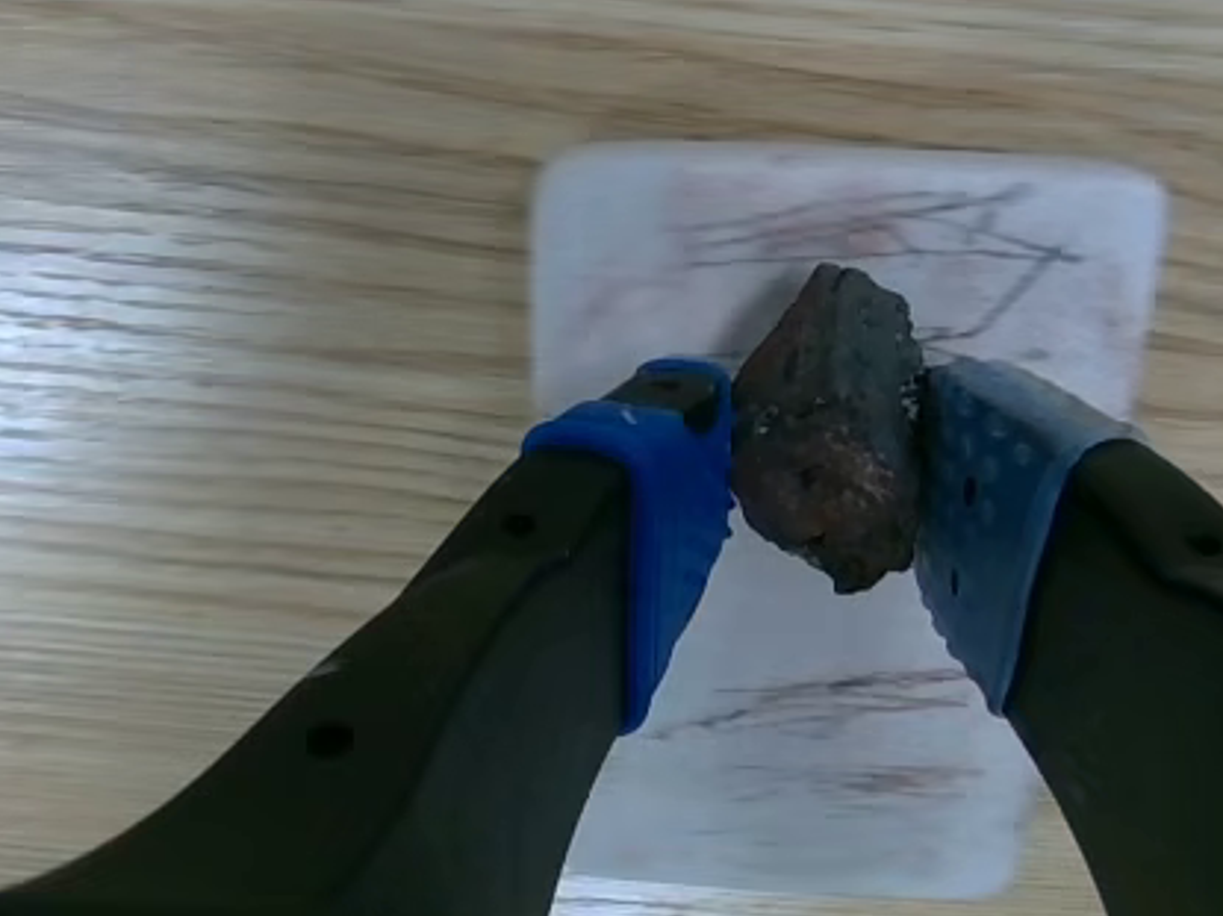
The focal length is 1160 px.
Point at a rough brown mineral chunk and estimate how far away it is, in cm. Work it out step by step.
Position in the image: (829, 402)
Opposite edges: (734, 427), (914, 431)
Apparent size = √((914 − 734)² + (431 − 427)²) = 180 px
Actual size ≈ 2.0 cm
Distance = focal length × actual size / apparent size = 1160 × 2.0 / 180 = 12.9 cm
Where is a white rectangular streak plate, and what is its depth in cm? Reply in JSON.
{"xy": [699, 272], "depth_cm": 11.6}
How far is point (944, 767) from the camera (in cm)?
14.4
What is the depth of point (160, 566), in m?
0.15
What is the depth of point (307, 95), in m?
0.12
